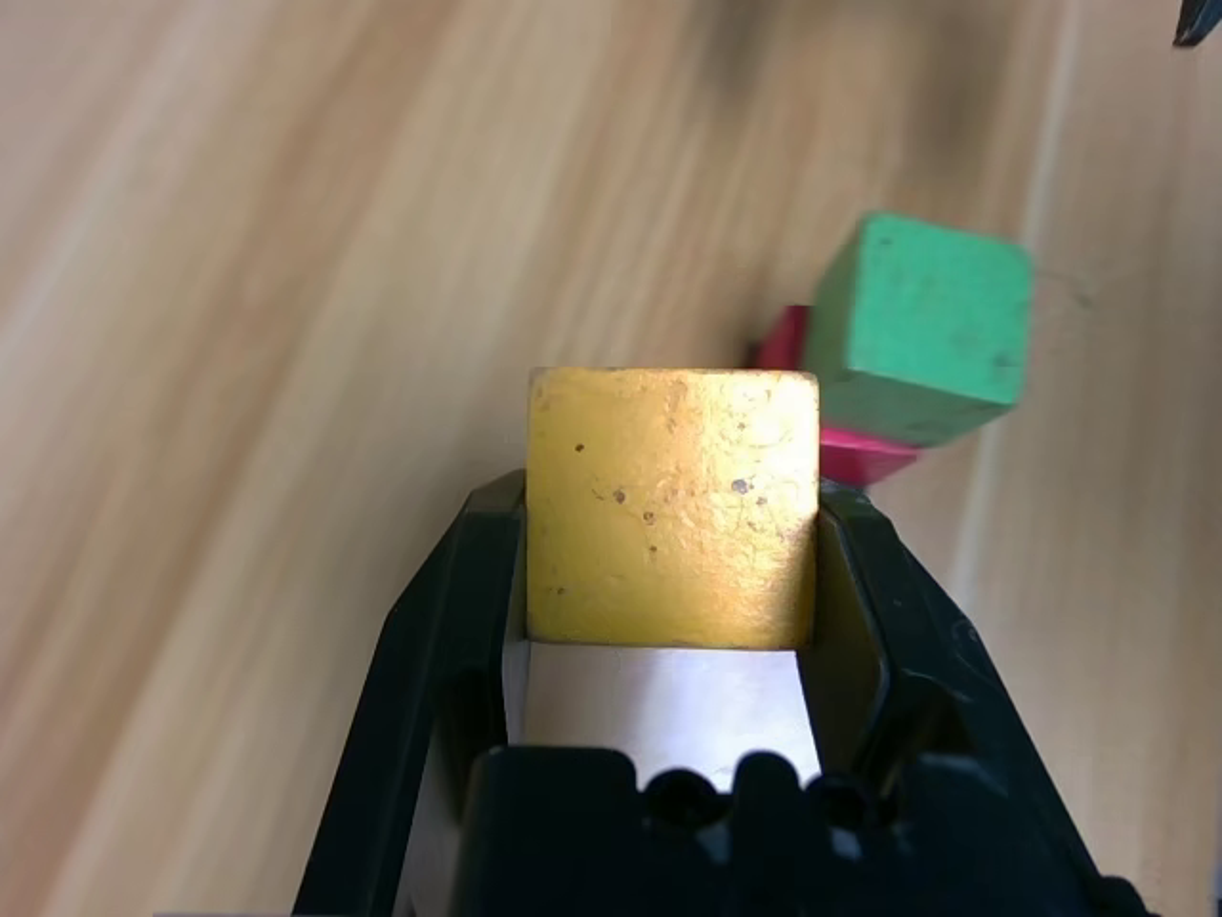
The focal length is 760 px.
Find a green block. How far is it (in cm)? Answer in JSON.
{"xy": [913, 352], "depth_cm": 16.6}
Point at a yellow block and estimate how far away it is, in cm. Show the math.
Position in the image: (673, 478)
Edge pixels: (528, 503), (816, 511)
Size in pixels = sqrt((816 - 528)^2 + (511 - 503)^2) = 288 px
Actual size ≈ 4.0 cm
Depth = focal length * actual size / size in pixels = 760 * 4.0 / 288 = 10.6 cm
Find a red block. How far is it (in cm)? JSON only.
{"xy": [854, 459], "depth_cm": 21.2}
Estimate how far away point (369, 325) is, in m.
0.243
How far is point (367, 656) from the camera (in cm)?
21.8
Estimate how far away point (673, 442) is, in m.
0.105
